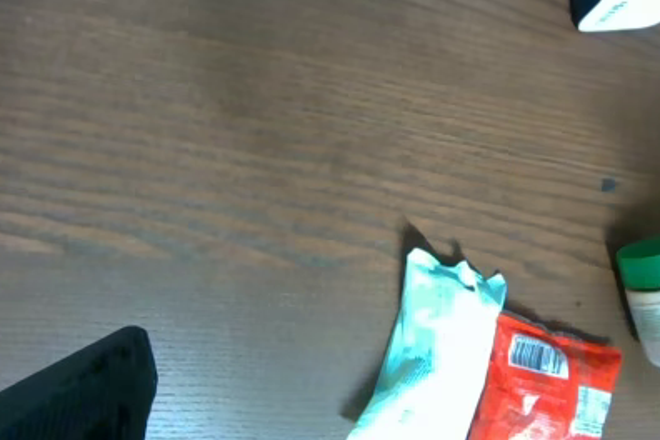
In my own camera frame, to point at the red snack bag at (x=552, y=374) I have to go down.
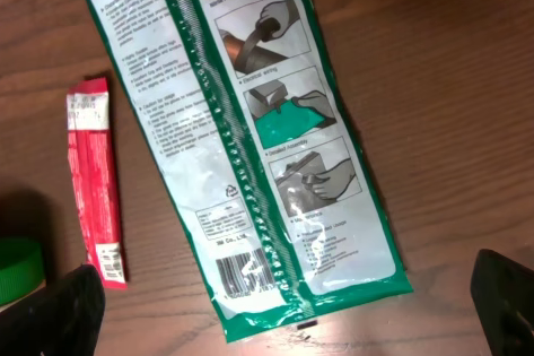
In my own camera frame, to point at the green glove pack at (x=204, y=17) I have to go up.
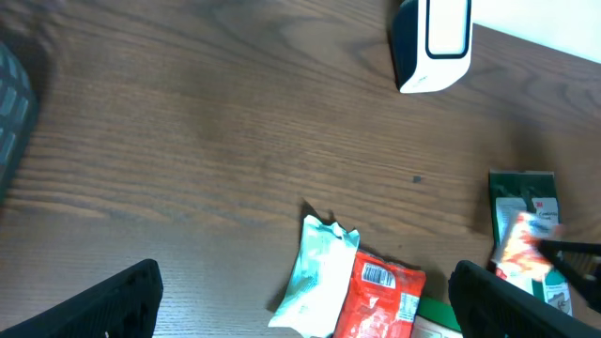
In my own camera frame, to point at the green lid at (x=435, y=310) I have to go down.
